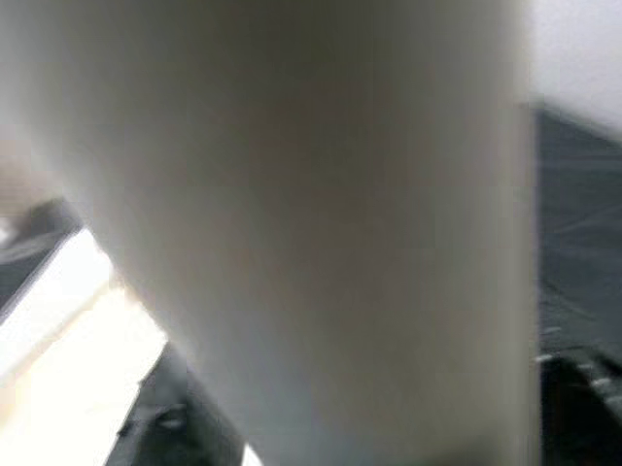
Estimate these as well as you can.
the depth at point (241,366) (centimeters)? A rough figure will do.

Around 6 centimeters.

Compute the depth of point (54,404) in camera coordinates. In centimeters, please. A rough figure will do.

26 centimeters, roughly.

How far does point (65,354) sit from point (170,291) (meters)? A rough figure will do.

Estimated: 0.32 meters.

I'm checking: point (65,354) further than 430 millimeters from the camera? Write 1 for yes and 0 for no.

0

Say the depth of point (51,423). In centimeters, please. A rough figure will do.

Point (51,423) sits about 25 centimeters away.

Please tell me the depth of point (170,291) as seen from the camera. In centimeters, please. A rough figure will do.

Around 6 centimeters.

